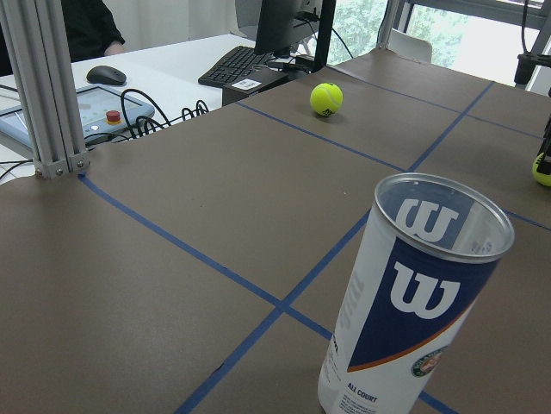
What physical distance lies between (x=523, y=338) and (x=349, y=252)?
8.25 inches

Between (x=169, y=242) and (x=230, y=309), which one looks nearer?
(x=230, y=309)

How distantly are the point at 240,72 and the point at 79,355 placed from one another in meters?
1.119

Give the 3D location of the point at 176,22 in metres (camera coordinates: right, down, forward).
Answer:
(-0.575, -1.073, 2.308)

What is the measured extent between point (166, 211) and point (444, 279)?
40.2 centimetres

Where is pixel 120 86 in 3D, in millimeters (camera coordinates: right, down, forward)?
(-440, -347, 1137)

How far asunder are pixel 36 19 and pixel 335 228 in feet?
1.453

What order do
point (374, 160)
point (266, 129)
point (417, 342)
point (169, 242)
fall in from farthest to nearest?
point (266, 129), point (374, 160), point (169, 242), point (417, 342)

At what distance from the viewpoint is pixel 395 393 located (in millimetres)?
271

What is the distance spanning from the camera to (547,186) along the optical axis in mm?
723

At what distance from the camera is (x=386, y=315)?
0.236 m

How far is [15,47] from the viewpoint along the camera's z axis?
0.455 m

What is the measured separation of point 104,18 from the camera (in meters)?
1.557

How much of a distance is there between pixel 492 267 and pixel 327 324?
9.17 inches

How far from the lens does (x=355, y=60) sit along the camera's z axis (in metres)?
1.243

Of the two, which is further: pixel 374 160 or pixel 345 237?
pixel 374 160

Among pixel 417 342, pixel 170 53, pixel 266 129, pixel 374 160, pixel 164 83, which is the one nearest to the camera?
pixel 417 342

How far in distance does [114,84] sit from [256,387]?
1.035 m

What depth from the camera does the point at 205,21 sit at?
235.8cm

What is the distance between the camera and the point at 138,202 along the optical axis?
1.780 feet

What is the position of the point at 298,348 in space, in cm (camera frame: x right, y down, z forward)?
(2.2, 13.6, 38.7)

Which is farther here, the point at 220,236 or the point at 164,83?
the point at 164,83

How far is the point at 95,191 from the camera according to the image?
0.550m
